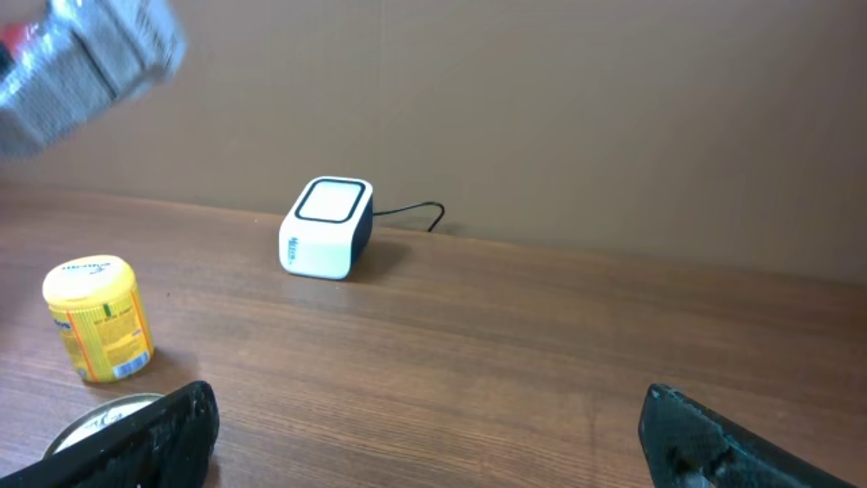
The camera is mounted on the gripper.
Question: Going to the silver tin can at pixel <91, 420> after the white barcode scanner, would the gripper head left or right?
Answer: Left.

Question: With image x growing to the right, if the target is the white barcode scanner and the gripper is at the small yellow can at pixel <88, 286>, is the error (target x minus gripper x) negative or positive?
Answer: Positive.

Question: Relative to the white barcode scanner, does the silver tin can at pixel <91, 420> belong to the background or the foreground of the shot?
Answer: The foreground.

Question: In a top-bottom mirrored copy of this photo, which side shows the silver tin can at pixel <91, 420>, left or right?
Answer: Left.

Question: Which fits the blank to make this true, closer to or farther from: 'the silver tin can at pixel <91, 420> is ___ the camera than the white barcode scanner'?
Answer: Closer to.

